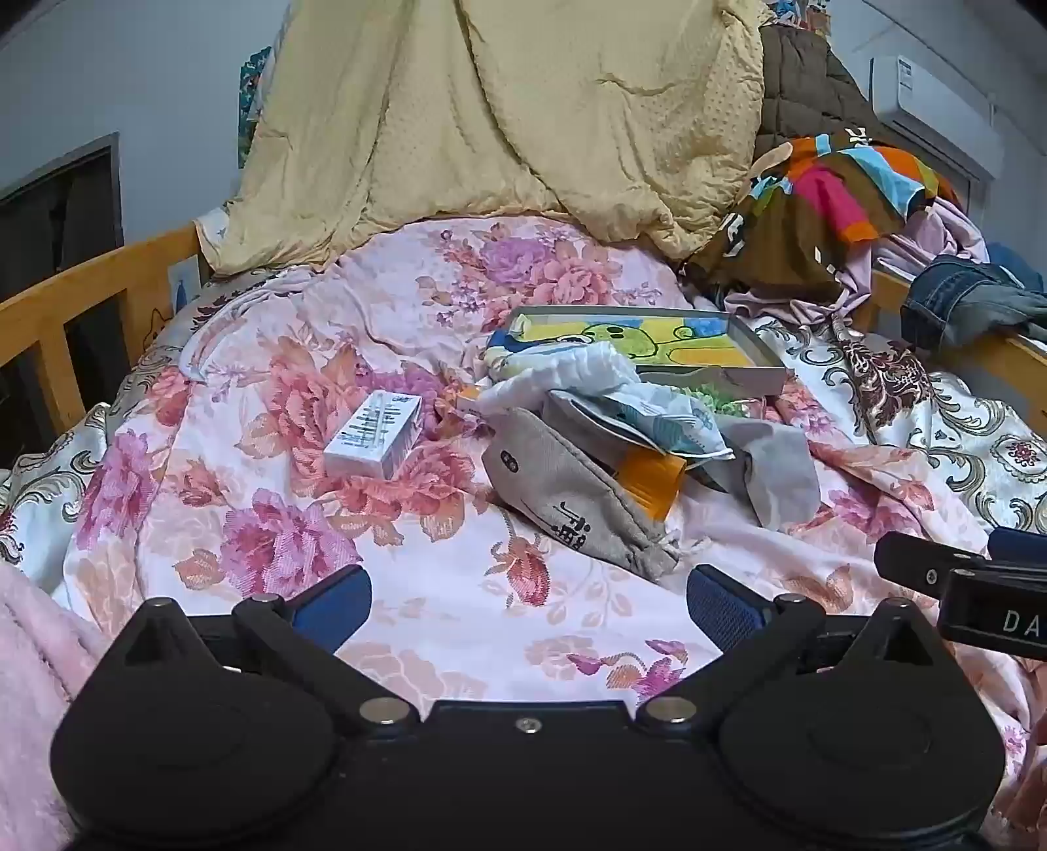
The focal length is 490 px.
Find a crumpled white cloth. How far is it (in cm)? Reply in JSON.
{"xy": [576, 377], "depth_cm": 33.6}
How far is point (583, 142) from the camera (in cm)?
93.6
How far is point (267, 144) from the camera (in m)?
0.876
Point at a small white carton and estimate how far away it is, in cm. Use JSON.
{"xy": [375, 434], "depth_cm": 39.4}
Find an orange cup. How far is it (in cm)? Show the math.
Pixel: (652, 478)
Edges: (617, 467), (677, 493)
Size in the image = sqrt((677 - 617)**2 + (493 - 467)**2) = 65 px
Physical size ~ 4.8 cm
Distance = focal length * physical size / size in the image = 490 * 4.8 / 65 = 36.2 cm
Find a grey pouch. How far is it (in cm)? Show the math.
Pixel: (576, 498)
Edges: (493, 438), (665, 573)
Size in the image = sqrt((665 - 493)**2 + (573 - 438)**2) = 219 px
Physical size ~ 13.5 cm
Distance = focal length * physical size / size in the image = 490 * 13.5 / 219 = 30.2 cm
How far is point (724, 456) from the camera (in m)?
0.356
